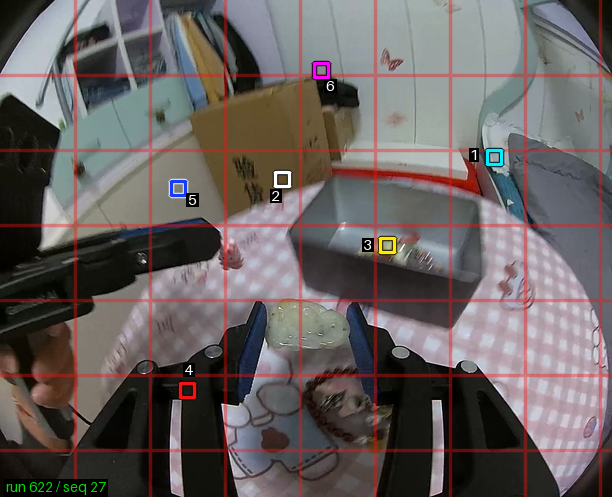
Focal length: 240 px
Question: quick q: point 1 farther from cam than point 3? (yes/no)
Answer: Yes

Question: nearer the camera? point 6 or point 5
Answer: Point 5

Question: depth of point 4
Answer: About 2.1 inches

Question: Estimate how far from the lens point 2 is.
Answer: About 33.0 inches

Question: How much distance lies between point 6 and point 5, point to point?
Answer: About 38.3 inches

